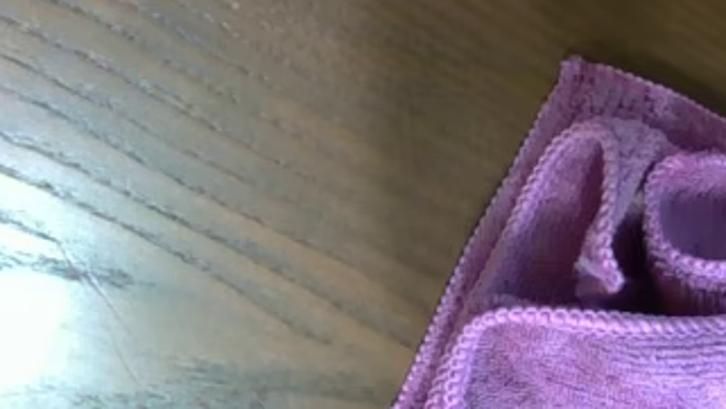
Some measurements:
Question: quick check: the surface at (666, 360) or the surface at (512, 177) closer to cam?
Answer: surface at (666, 360)

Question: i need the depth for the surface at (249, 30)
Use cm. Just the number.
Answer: 17

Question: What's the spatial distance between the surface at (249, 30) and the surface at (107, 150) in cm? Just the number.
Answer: 4

